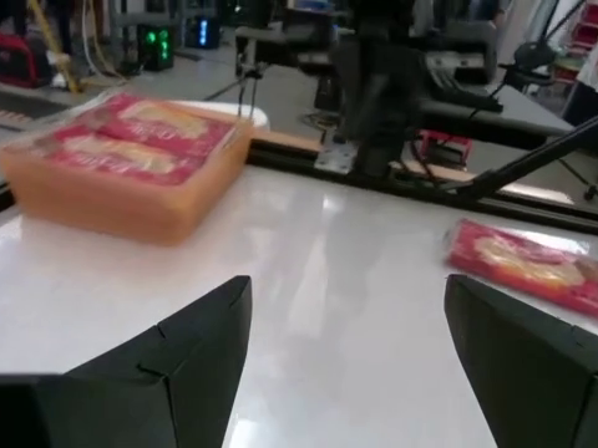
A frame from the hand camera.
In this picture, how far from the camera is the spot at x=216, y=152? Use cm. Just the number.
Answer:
45.8
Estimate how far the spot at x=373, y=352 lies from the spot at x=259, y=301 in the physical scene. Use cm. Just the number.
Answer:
10.3
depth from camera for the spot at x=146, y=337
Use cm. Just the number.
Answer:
7.1
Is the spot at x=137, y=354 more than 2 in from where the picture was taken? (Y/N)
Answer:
Y
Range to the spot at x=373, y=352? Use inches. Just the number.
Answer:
12.2
